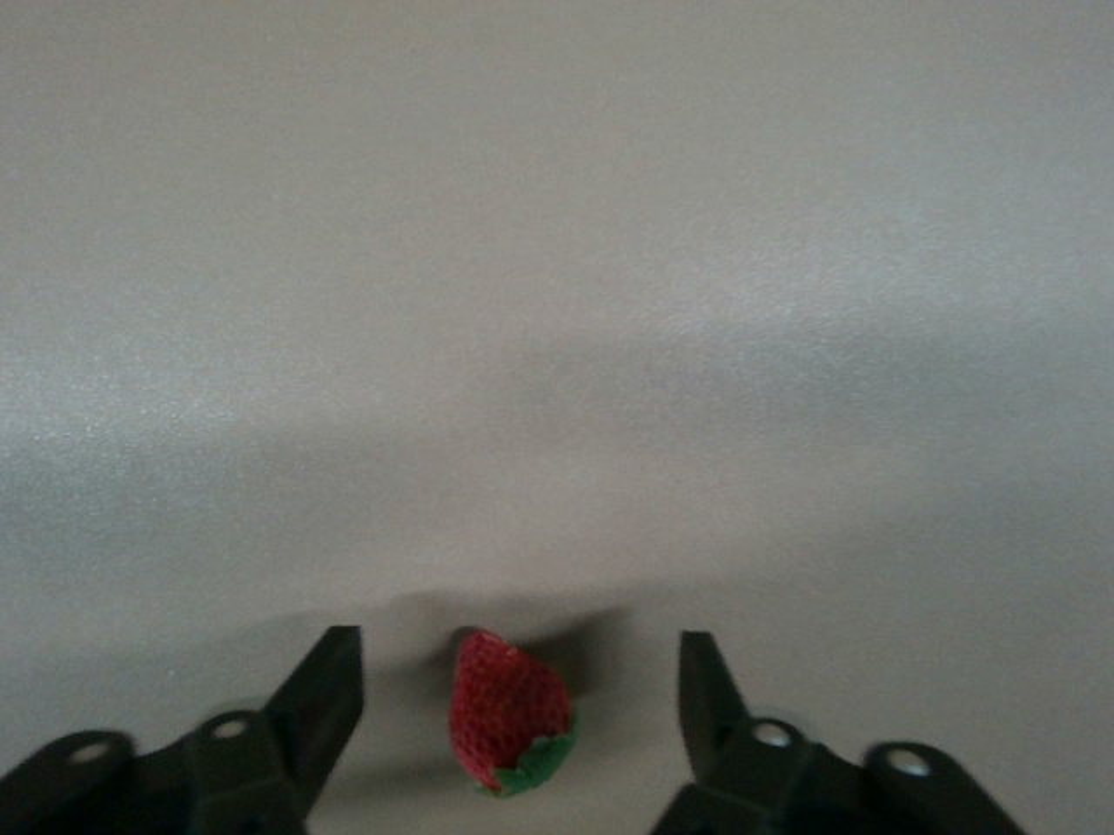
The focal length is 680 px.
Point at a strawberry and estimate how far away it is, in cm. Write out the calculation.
Position in the image: (509, 714)
Opposite edges: (470, 772), (537, 660)
Size in pixels = sqrt((537 - 470)^2 + (772 - 660)^2) = 131 px
Real size ≈ 2.8 cm
Distance from the camera = focal length * real size / size in pixels = 680 * 2.8 / 131 = 14.5 cm
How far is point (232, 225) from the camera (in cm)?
16.5
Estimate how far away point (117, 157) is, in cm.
16.2
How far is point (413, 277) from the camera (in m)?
0.17
